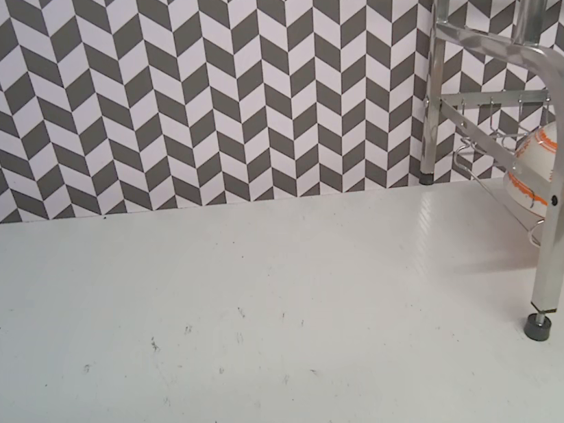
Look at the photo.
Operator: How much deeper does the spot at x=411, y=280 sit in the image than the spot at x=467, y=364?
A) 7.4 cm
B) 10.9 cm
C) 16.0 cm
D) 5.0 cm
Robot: A) 7.4 cm
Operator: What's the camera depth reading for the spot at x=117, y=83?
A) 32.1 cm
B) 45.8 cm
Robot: B) 45.8 cm
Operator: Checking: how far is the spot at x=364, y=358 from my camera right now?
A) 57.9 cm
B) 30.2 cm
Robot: B) 30.2 cm
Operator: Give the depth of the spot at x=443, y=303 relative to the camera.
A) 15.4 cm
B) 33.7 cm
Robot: B) 33.7 cm
